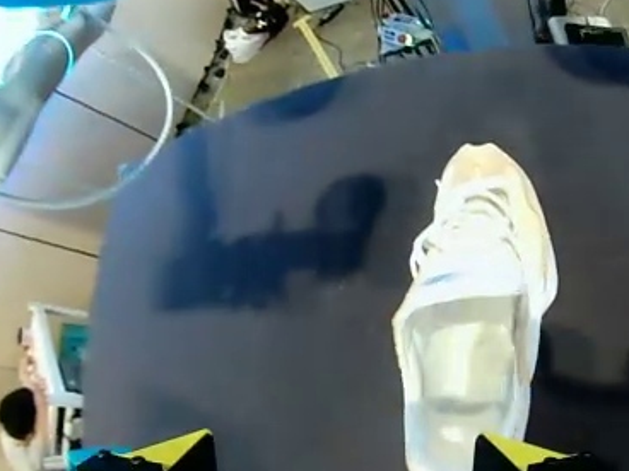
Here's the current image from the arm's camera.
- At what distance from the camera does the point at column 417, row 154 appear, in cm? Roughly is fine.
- approximately 39 centimetres
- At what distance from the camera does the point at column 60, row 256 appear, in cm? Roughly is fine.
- approximately 176 centimetres
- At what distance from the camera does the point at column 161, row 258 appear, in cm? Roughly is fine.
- approximately 63 centimetres
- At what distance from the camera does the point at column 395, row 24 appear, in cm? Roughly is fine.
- approximately 102 centimetres
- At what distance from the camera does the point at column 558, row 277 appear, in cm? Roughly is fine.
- approximately 26 centimetres
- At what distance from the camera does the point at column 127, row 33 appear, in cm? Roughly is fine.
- approximately 182 centimetres
